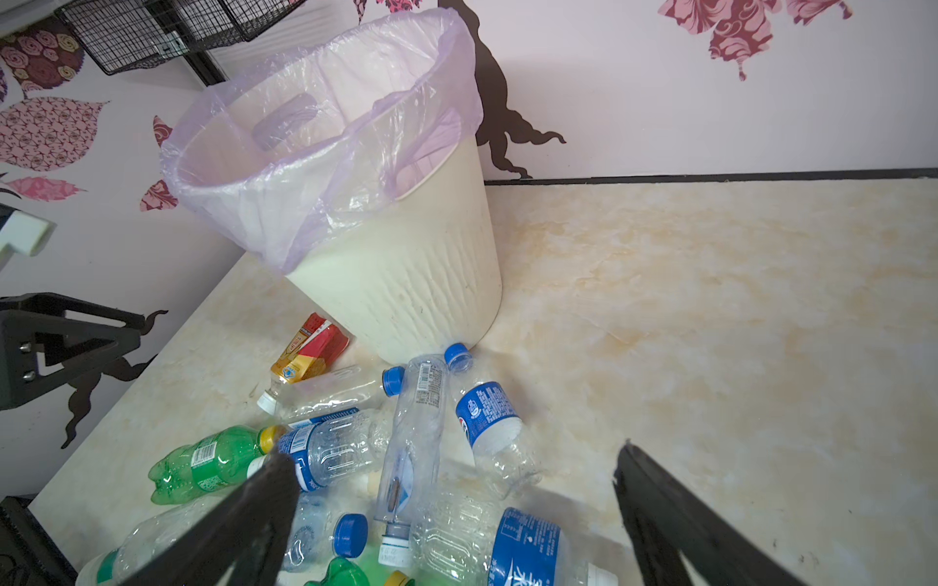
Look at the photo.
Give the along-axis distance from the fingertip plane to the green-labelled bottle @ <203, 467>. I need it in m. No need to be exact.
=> Roughly 0.19 metres ahead of the tips.
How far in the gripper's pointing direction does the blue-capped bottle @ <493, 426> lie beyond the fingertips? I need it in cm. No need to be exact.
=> 15 centimetres.
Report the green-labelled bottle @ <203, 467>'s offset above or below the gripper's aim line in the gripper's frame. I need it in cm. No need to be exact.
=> Go 27 centimetres down.
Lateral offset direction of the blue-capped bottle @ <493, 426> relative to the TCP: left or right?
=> Right for the blue-capped bottle @ <493, 426>.
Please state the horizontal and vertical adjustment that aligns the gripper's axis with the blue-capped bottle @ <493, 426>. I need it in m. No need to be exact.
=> Move 0.04 metres to the right and 0.17 metres down.
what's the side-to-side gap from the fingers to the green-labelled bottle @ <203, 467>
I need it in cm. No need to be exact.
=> About 29 centimetres to the left, I think.
